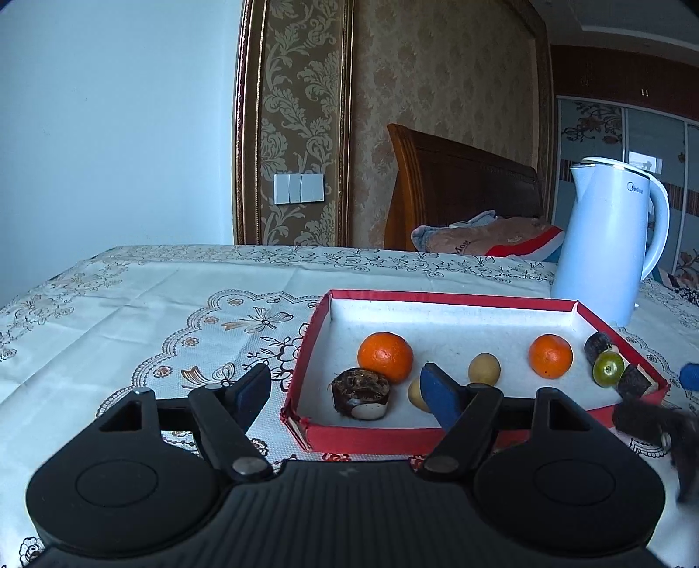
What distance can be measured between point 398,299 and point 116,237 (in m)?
0.829

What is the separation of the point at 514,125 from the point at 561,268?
2.093 metres

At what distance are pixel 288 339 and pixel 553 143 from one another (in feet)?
11.189

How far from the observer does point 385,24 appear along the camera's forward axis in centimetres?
100.0

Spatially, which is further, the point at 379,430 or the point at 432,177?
the point at 432,177

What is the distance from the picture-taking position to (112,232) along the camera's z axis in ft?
2.439

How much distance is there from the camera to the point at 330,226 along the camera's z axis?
3.551 ft

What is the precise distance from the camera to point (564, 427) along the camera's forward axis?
73 mm

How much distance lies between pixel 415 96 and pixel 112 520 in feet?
4.996

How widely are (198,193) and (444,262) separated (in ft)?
2.191

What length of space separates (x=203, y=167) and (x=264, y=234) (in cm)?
27.0

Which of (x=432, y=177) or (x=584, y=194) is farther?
(x=432, y=177)

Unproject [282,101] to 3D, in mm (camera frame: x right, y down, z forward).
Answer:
(-187, -553, 827)

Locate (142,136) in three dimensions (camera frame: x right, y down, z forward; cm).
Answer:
(-55.4, -41.9, 69.0)

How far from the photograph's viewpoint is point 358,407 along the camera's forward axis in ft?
0.672

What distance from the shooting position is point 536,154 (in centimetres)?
226.4

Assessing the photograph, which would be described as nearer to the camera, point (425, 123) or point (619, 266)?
point (619, 266)

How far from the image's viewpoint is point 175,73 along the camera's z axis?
658 mm

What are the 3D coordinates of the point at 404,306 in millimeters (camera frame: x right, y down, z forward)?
(63, 16, 347)

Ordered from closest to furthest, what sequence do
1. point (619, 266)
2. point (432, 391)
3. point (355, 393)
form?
point (432, 391)
point (355, 393)
point (619, 266)

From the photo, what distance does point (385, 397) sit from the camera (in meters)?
0.211

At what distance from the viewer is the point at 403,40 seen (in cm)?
108.7

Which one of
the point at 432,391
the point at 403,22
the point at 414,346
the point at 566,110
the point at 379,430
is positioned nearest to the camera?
the point at 432,391
